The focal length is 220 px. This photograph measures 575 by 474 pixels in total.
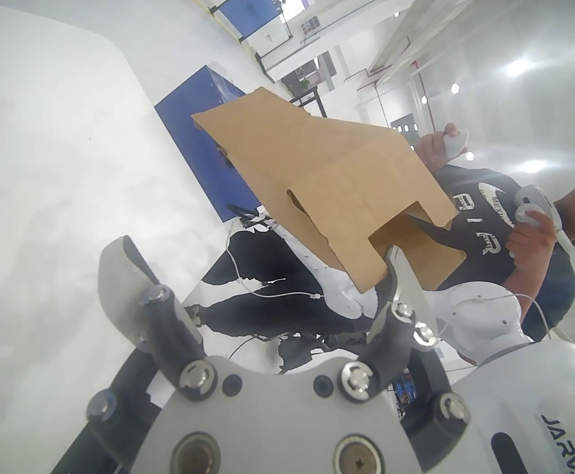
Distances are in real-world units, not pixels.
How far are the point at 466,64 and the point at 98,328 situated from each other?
7.827 metres

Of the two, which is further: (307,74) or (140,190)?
(307,74)

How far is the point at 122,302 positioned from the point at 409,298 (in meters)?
0.115

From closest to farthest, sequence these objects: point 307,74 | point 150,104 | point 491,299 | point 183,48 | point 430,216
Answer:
point 430,216 < point 491,299 < point 150,104 < point 183,48 < point 307,74

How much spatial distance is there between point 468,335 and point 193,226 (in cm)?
60.7

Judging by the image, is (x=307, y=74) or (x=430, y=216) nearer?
(x=430, y=216)

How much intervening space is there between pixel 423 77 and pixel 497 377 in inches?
347.44

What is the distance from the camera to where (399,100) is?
651.2 centimetres

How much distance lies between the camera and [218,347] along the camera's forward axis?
1.356 meters

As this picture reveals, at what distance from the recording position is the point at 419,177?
0.127 m

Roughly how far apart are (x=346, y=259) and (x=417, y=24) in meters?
8.508

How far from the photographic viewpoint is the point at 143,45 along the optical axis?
5.386 ft

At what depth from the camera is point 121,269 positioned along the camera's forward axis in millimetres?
81

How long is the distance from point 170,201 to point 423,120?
8.409 metres

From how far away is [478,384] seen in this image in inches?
9.98

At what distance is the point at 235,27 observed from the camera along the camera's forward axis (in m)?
4.054

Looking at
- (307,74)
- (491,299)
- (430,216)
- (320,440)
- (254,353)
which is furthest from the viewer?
(307,74)

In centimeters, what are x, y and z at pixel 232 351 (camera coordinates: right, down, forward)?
(-32.5, 78.4, 145.0)

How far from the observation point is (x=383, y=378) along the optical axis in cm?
6.2

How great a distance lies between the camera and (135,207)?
1.325ft

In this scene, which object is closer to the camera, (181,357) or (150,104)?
(181,357)

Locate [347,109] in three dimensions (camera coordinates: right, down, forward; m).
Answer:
(2.238, -4.174, 6.900)

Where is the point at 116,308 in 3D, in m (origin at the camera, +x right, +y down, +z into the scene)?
(-0.059, 0.026, 0.075)
